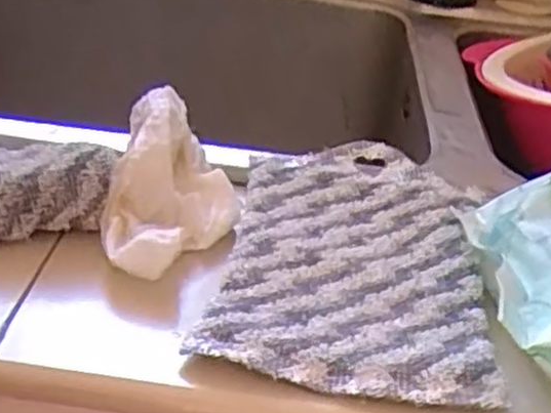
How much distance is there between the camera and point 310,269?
0.855 ft

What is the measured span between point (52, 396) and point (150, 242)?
5.6 centimetres

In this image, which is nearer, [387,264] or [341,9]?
[387,264]

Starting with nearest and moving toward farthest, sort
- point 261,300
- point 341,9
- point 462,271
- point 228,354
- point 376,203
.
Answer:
point 228,354
point 261,300
point 462,271
point 376,203
point 341,9

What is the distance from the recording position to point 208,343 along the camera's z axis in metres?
0.222

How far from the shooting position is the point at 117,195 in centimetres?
26.3

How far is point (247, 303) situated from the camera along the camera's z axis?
23.9 centimetres

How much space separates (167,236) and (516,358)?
11.4cm

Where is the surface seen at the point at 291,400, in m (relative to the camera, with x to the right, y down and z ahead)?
(0.005, 0.055, 0.219)

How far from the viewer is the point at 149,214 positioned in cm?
26.0

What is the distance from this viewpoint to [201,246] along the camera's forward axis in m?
0.270

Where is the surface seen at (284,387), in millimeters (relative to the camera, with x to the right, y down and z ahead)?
(3, 52, 219)

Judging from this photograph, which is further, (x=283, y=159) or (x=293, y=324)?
(x=283, y=159)

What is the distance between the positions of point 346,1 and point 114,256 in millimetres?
421

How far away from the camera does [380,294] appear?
0.252 m

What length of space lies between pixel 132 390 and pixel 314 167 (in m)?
0.130

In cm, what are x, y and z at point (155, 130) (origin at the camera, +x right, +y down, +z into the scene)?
(-4.1, -2.6, 26.4)

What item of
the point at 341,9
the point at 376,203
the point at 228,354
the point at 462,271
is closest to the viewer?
the point at 228,354

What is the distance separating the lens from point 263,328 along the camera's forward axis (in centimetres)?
22.9

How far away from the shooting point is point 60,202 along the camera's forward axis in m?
0.258

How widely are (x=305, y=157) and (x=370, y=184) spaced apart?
0.029m

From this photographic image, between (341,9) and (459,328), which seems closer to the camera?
(459,328)
